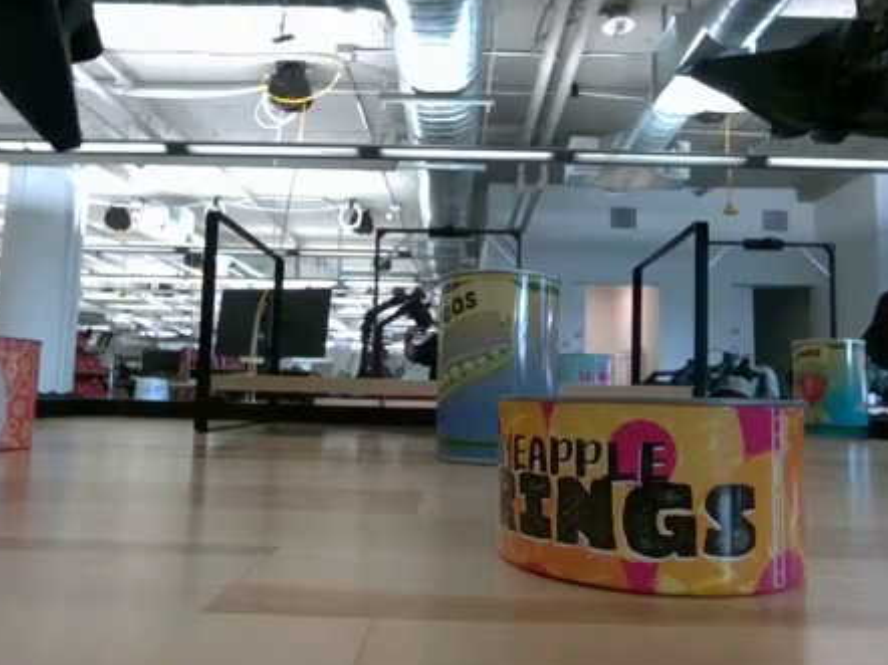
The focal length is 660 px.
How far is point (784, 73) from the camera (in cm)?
40.0
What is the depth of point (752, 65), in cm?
40.3
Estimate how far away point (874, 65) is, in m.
0.346
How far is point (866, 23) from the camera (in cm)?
41.3
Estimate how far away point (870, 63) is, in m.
0.351
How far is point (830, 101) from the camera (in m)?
0.381
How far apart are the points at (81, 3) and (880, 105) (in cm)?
37.7
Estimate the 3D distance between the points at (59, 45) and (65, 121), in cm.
2.8
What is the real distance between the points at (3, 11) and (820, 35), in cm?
41.0
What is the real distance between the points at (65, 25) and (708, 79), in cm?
35.5
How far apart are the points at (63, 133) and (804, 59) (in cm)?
39.8
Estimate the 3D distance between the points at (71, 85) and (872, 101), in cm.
36.8
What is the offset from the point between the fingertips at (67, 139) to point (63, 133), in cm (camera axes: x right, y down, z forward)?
0.2, -0.1, -0.6
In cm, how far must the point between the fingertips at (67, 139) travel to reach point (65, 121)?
0.9
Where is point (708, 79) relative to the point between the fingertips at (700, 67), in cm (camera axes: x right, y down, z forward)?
0.3, 1.0, -0.5
